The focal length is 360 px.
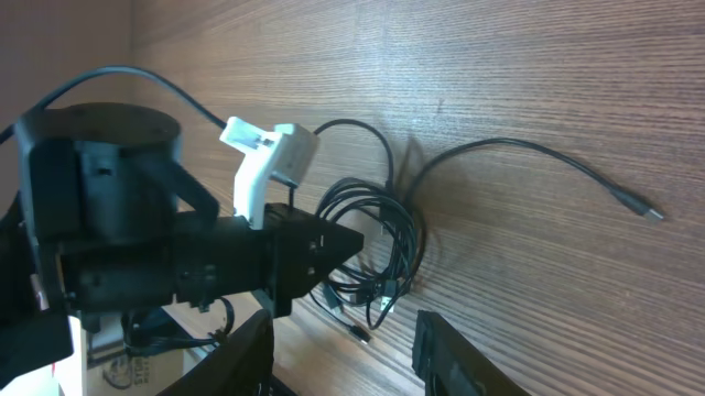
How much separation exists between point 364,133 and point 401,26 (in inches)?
3.95

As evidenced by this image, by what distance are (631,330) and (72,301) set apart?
1.071 feet

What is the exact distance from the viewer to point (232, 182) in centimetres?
50.8

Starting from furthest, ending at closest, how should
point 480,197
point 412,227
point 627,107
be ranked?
point 412,227
point 480,197
point 627,107

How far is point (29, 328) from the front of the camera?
6.70 inches

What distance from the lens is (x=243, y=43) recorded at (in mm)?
472

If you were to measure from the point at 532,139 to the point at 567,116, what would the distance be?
0.025 meters

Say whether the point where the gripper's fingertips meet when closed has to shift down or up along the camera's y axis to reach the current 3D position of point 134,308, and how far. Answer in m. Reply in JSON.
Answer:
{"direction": "down", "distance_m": 0.031}

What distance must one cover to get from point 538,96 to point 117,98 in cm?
80.1

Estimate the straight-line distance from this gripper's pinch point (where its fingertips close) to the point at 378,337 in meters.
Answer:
0.279

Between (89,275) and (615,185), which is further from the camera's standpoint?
(615,185)

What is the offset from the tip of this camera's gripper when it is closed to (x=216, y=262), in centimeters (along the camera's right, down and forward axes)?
(-8.4, 0.7, 13.2)

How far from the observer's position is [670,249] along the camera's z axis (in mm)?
205

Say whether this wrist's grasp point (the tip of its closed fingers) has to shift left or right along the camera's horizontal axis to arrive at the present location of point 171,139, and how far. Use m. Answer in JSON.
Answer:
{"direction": "left", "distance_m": 0.091}

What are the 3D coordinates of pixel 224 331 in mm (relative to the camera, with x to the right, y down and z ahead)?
(-193, 208, 549)

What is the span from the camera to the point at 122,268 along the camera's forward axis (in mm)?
199

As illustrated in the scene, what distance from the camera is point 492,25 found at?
26.3 cm

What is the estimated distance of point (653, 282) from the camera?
8.31 inches

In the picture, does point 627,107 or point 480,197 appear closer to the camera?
point 627,107

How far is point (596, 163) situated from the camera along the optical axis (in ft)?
0.743

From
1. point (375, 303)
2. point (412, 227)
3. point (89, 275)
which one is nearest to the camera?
point (89, 275)

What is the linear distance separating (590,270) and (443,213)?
0.359ft

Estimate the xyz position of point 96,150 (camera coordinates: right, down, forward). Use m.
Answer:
(-0.116, -0.022, 0.163)

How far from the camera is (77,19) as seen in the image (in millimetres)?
671

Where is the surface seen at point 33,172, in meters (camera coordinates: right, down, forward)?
(-0.139, -0.011, 0.156)

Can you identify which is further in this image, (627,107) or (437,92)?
(437,92)

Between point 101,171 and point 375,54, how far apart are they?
0.820 ft
